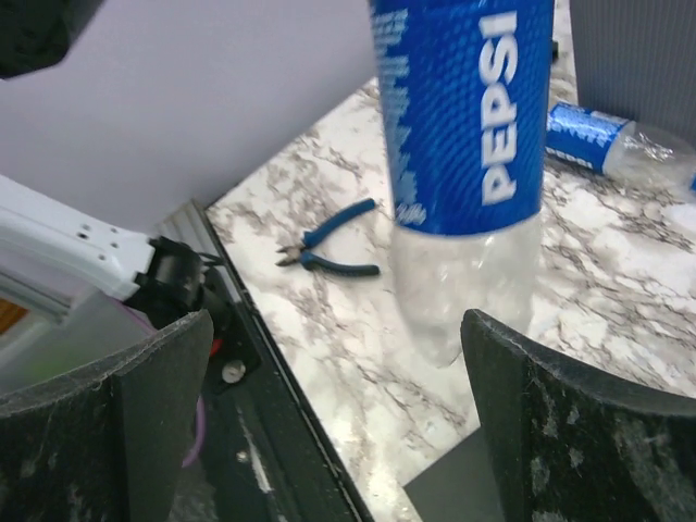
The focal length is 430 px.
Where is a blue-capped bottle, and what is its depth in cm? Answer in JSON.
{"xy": [638, 154], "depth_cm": 41.1}
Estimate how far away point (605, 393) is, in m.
0.07
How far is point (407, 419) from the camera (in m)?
0.41
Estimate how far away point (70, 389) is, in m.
0.08
